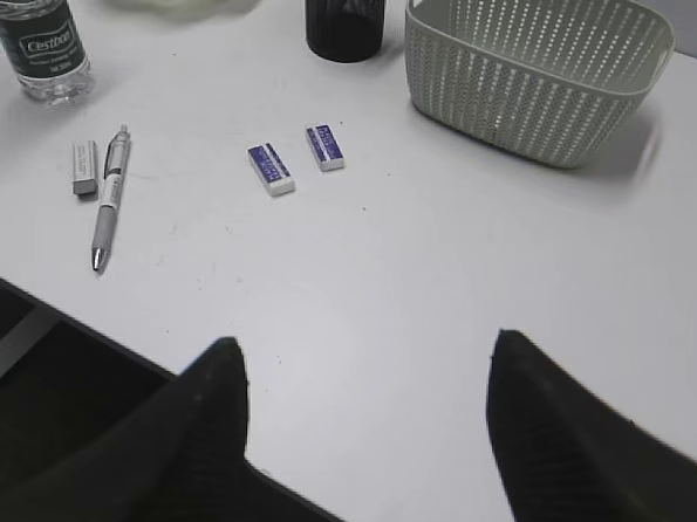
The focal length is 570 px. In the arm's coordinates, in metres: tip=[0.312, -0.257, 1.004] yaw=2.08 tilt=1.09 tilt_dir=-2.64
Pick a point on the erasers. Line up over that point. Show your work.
Erasers: at (271, 170)
Going straight down, the gripper lands: below the image
Error right in the image ≈ -0.068 m
Error up in the image ≈ 0.278 m
Image right, in the arm's axes = (cos(yaw), sin(yaw)) = (cos(2.08), sin(2.08)) = (-0.487, 0.873)
Image up, in the arm's axes = (-sin(yaw), cos(yaw)) = (-0.873, -0.487)
Move = error right * image right + error up * image up = -0.068 * (-0.487, 0.873) + 0.278 * (-0.873, -0.487) = (-0.210, -0.195) m
Goal = tip + move = (0.312, -0.257) + (-0.210, -0.195) = (0.102, -0.452) m
Length of the move = sqrt((-0.210)^2 + (-0.195)^2) = 0.287 m
Lined up to begin with (within 0.02 m)? 0.287 >= 0.02, so no
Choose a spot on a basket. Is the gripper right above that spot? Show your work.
Basket: at (527, 82)
Going straight down, the gripper lands: below the image
Error right in the image ≈ 0.126 m
Error up in the image ≈ 0.313 m
Image right, in the arm's axes = (cos(yaw), sin(yaw)) = (cos(2.08), sin(2.08)) = (-0.487, 0.873)
Image up, in the arm's axes = (-sin(yaw), cos(yaw)) = (-0.873, -0.487)
Move = error right * image right + error up * image up = 0.126 * (-0.487, 0.873) + 0.313 * (-0.873, -0.487) = (-0.335, -0.042) m
Goal = tip + move = (0.312, -0.257) + (-0.335, -0.042) = (-0.023, -0.299) m
Length of the move = sqrt((-0.335)^2 + (-0.042)^2) = 0.338 m
Lined up (within 0.02 m)? 0.338 >= 0.02, so no
